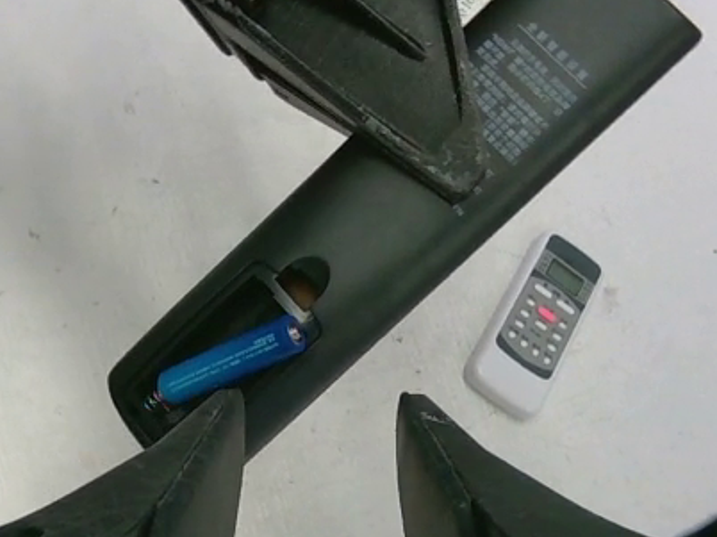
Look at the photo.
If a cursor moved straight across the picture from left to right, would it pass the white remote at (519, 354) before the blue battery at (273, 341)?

no

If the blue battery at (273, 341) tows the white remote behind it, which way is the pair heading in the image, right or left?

left

